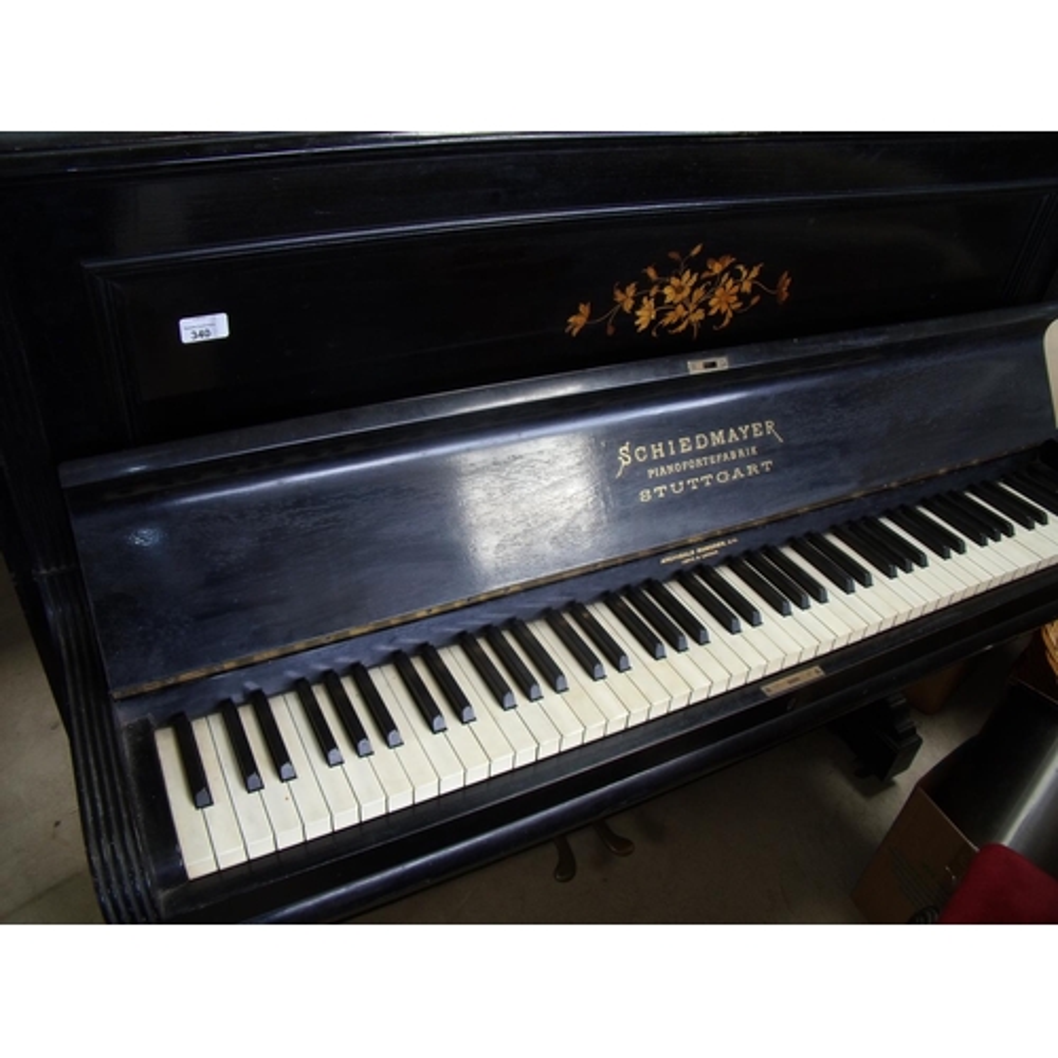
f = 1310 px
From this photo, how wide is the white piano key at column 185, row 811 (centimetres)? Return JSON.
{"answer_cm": 2.0}
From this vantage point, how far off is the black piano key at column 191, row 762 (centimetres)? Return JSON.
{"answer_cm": 104.0}
